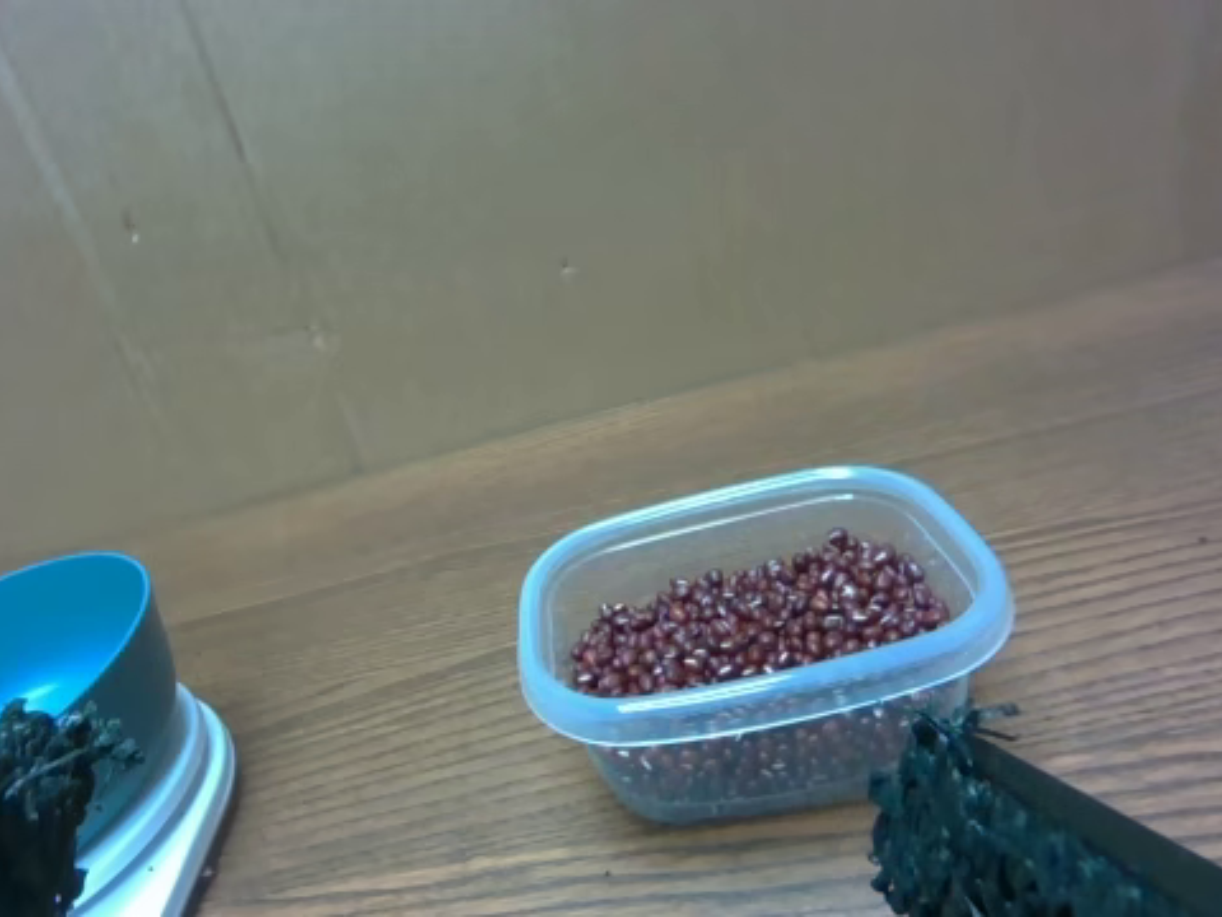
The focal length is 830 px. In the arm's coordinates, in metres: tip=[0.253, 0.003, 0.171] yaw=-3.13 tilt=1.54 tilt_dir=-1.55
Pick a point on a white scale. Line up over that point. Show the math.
White scale: at (141, 862)
Where the gripper would land: below the picture
Error right in the picture ≈ -0.193 m
Error up in the picture ≈ 0.143 m
Picture right, in the arm's axes = (cos(yaw), sin(yaw)) = (cos(-3.13), sin(-3.13)) = (-1.000, -0.012)
Picture up, in the arm's axes = (-sin(yaw), cos(yaw)) = (0.012, -1.000)
Move = error right × picture right + error up × picture up = -0.193 × (-1.000, -0.012) + 0.143 × (0.012, -1.000) = (0.195, -0.141) m
New position = tip + move = (0.253, 0.003) + (0.195, -0.141) = (0.448, -0.138) m
Distance to move = √(0.195² + (-0.141)²) = 0.241 m
Lined up to begin with (within 0.02 m)? 0.241 ≥ 0.02, so no
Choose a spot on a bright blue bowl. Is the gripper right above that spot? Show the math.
Bright blue bowl: at (52, 638)
Where the gripper would land: below the picture
Error right in the picture ≈ -0.268 m
Error up in the picture ≈ 0.253 m
Picture right, in the arm's axes = (cos(yaw), sin(yaw)) = (cos(-3.13), sin(-3.13)) = (-1.000, -0.012)
Picture up, in the arm's axes = (-sin(yaw), cos(yaw)) = (0.012, -1.000)
Move = error right × picture right + error up × picture up = -0.268 × (-1.000, -0.012) + 0.253 × (0.012, -1.000) = (0.271, -0.250) m
New position = tip + move = (0.253, 0.003) + (0.271, -0.250) = (0.524, -0.247) m
Distance to move = √(0.271² + (-0.250)²) = 0.369 m
Lined up (within 0.02 m)? 0.369 ≥ 0.02, so no
